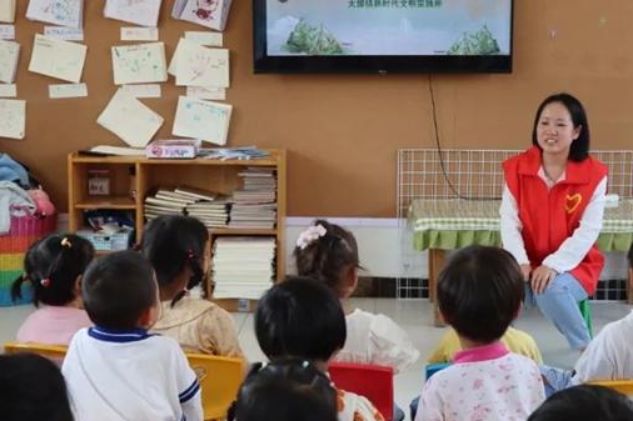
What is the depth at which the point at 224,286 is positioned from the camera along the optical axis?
439 centimetres

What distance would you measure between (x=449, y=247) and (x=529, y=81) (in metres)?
0.99

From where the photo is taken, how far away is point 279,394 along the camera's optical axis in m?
1.24

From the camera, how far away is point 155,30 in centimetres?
456

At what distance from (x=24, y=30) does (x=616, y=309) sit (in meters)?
3.35

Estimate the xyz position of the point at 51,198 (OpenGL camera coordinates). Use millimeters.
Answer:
(-1407, 66, -4760)

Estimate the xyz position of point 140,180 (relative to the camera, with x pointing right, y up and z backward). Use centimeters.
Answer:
(-87, 15, -445)

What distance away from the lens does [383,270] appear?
4.68 m

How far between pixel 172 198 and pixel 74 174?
1.65ft

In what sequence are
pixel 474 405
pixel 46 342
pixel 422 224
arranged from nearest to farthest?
pixel 474 405 < pixel 46 342 < pixel 422 224

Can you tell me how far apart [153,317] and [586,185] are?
2.06m

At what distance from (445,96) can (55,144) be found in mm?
2052

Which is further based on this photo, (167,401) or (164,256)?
(164,256)

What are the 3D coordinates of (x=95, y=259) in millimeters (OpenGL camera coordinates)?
(-507, -112, -2055)

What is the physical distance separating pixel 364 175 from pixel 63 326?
8.30 ft

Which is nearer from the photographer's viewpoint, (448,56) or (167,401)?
(167,401)

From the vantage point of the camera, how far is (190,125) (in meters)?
4.62

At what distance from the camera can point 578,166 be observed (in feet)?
11.3

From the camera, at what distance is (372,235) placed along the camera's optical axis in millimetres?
4671

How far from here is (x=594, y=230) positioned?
344 cm

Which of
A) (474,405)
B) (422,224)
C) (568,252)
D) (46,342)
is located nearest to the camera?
(474,405)

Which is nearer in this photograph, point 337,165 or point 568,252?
point 568,252

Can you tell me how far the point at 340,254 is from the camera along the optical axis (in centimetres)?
231
